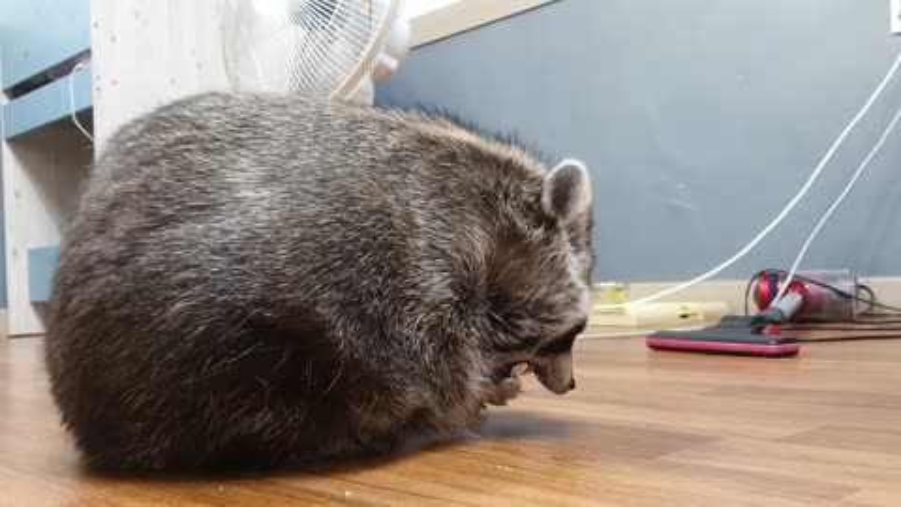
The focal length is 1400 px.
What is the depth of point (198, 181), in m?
1.22
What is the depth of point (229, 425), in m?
1.21
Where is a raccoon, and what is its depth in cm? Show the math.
Position in the image: (308, 284)
Endpoints: (49, 318), (590, 243)
Apparent size = sqrt((590 - 49)^2 + (318 - 243)^2) = 546 px
Real size: about 48.0 cm
Depth = focal length * real size / apparent size = 1400 * 48.0 / 546 = 123.1 cm
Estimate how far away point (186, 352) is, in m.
1.19
